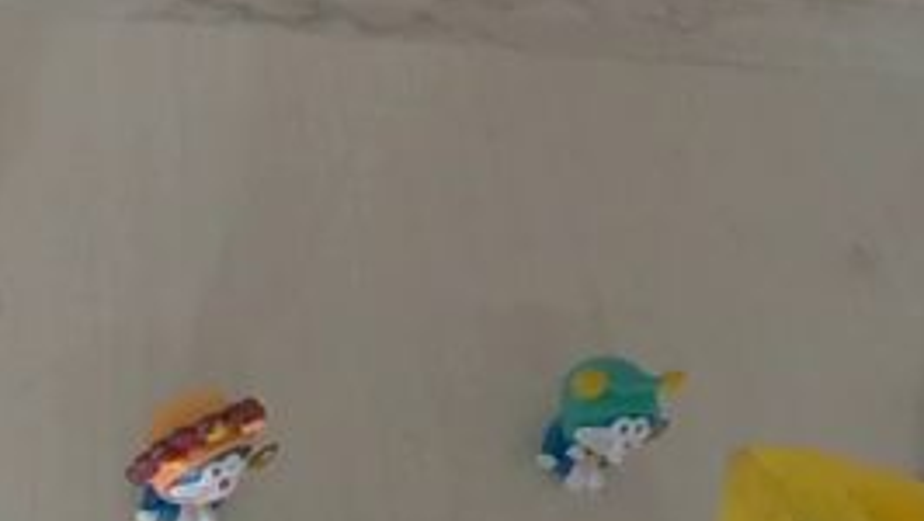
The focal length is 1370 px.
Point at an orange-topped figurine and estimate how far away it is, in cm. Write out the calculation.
Position in the image: (199, 456)
Edge pixels: (152, 423), (236, 491)
Apparent span = √((236 − 152)² + (491 − 423)²) = 108 px
Real span ≈ 2.8 cm
Depth = focal length × real span / apparent span = 1370 × 2.8 / 108 = 35.5 cm
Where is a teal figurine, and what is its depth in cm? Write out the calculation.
Position in the image: (609, 397)
Edge pixels: (561, 406), (651, 440)
Apparent span = √((651 − 561)² + (440 − 406)²) = 96 px
Real span ≈ 2.8 cm
Depth = focal length × real span / apparent span = 1370 × 2.8 / 96 = 40.0 cm
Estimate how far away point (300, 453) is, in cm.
39.4
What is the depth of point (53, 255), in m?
0.411
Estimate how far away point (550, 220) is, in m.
0.470
